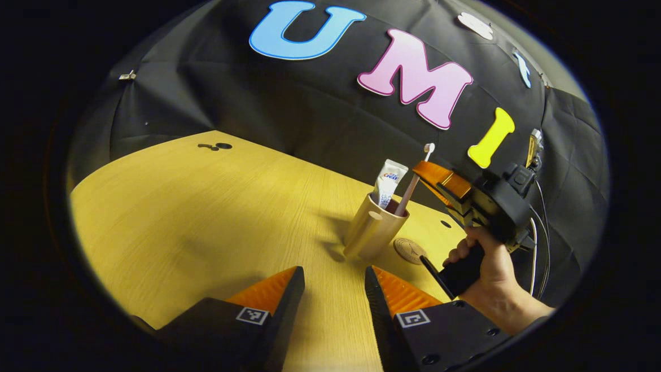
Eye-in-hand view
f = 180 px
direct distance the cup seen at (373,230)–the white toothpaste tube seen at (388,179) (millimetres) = 86
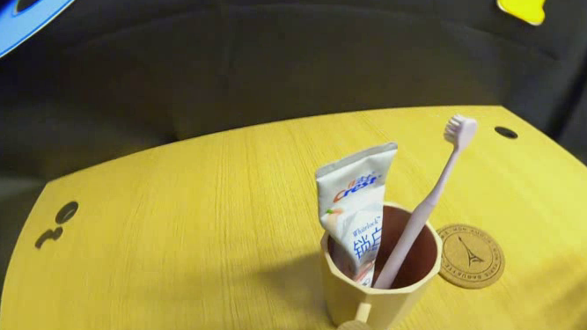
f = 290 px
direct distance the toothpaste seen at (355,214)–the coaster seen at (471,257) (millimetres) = 191
